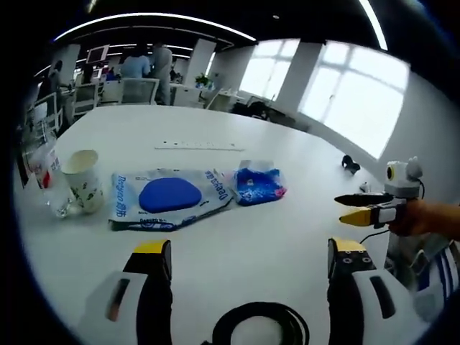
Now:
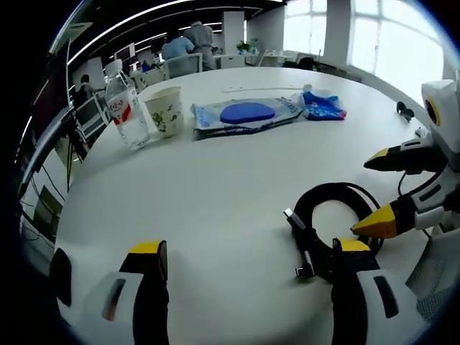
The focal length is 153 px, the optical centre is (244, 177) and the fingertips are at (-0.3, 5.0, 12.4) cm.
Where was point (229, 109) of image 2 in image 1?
[151, 188]
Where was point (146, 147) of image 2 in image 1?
[68, 219]
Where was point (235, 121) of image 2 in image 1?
[154, 209]
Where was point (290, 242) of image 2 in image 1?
out of view
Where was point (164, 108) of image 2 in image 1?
[79, 186]
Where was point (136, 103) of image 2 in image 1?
[55, 168]
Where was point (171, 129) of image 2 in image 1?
[89, 207]
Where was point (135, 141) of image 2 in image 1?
[58, 208]
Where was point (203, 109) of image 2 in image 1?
[124, 181]
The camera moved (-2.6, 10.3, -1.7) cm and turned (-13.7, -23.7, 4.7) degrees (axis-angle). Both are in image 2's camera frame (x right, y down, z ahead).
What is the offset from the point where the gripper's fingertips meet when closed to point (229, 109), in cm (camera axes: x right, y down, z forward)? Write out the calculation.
Same point in image 1: (151, 188)
Lens distortion: too large to triangulate
Depth by eye ≈ 28.7 cm
Right of the camera ≈ -3.1 cm
Down from the camera ≈ -13.7 cm
Offset = (right, down, depth) - fingertips = (-3.1, -13.7, 28.7) - (-0.3, 5.0, 12.4) = (-2.8, -18.7, 16.3) cm
Between the fingers? no
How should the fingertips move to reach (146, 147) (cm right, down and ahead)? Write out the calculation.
Same point in image 1: (68, 219)
Lens distortion: too large to triangulate
Depth by eye ≈ 23.6 cm
Right of the camera ≈ -18.1 cm
Down from the camera ≈ -5.5 cm
Offset = (right, down, depth) - fingertips = (-18.1, -5.5, 23.6) - (-0.3, 5.0, 12.4) = (-17.8, -10.5, 11.2) cm
Between the fingers? no
